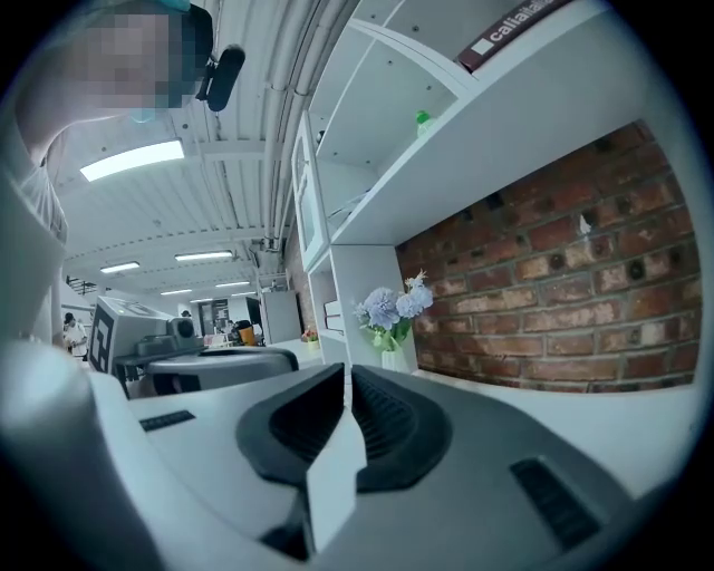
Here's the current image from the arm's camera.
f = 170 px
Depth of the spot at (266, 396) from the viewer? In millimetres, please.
It's 57 mm away.
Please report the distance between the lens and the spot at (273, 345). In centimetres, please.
Roughly 219.8 cm from the viewpoint.
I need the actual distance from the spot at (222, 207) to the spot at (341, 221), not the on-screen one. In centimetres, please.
287.5 cm
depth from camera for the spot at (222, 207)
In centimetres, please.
I'd say 218.7 cm.
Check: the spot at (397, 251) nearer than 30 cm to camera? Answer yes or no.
no
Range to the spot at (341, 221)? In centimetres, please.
Somewhere near 36.5 cm.
